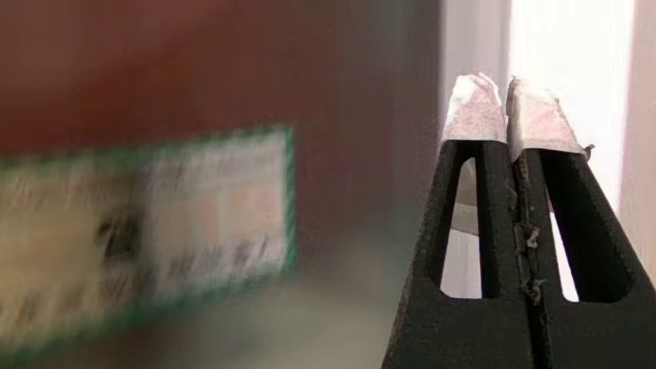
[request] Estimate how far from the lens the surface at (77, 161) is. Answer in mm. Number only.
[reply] 439
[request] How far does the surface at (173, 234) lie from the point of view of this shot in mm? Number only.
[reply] 485
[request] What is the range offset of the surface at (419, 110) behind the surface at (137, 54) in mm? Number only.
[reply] 122
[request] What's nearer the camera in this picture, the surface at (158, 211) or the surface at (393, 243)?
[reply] surface at (158, 211)
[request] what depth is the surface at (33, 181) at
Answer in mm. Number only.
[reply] 426
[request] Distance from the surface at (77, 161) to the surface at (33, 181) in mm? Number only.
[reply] 27
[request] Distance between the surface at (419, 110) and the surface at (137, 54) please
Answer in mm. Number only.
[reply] 236
